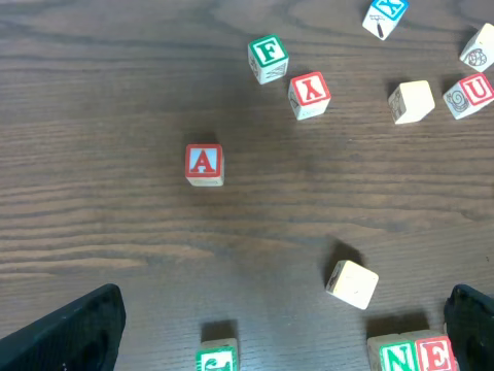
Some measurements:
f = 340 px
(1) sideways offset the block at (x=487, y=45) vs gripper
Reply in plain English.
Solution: 21.2 cm to the right, roughly.
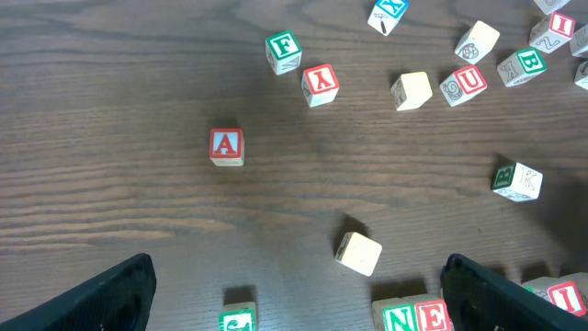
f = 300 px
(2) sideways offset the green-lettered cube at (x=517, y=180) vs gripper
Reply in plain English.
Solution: 22.8 cm to the right, roughly.
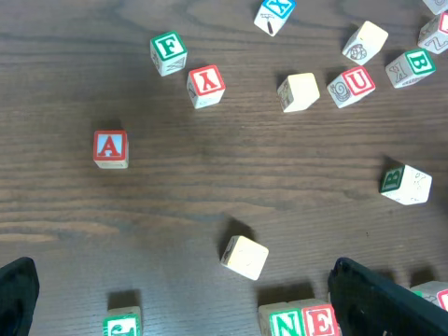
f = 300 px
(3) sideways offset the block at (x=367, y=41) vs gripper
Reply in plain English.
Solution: 21.1 cm to the right, roughly.
